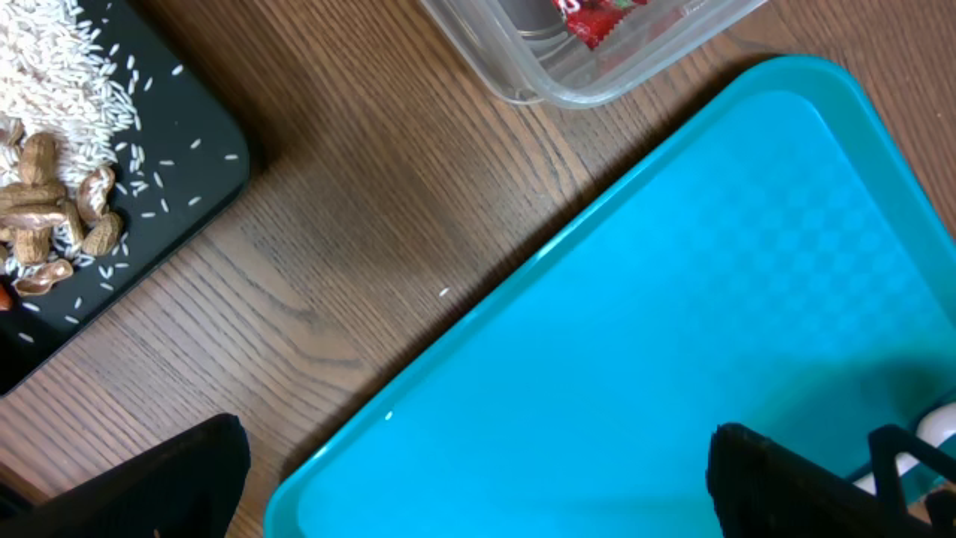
### how far in front of the tool tip is the black tray located at [184, 114], along the approach
Approximately 164 mm.

### Which one are the fingertips closer to: the red wrapper or the teal serving tray located at [738, 296]?
The nearer one: the red wrapper.

### For the hand to aim right at the black tray located at [184, 114], up or down according to its camera?
Move up in the image.

### Which way is the black tray located at [184, 114], left or right of the gripper jaws?
It's left for the black tray located at [184, 114].

